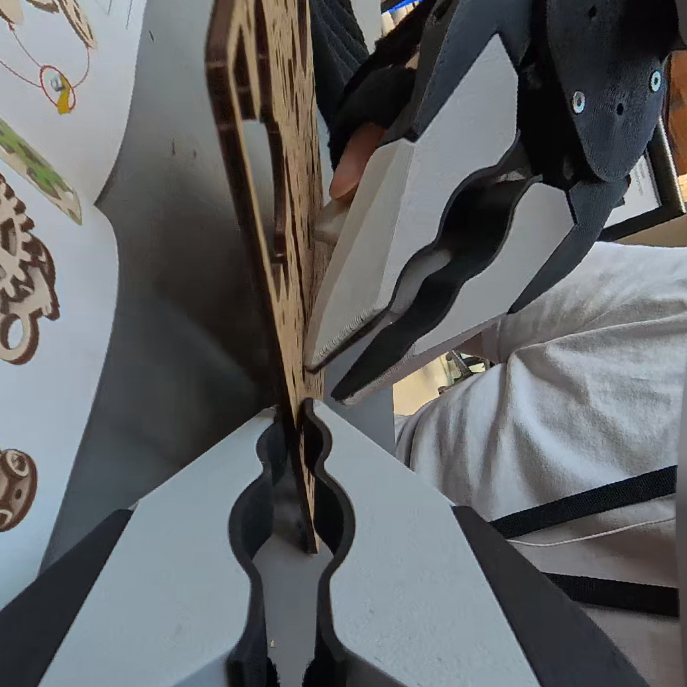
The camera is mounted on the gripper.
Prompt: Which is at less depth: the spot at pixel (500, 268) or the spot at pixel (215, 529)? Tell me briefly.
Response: The closer one is the spot at pixel (215, 529).

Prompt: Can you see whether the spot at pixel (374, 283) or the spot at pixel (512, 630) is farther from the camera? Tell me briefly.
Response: the spot at pixel (374, 283)

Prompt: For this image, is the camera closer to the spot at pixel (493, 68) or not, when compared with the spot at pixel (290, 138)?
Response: No

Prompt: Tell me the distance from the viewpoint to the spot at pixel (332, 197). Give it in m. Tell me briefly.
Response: Its depth is about 0.192 m.

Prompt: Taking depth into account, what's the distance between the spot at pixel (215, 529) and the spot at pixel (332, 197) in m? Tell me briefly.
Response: About 0.133 m.

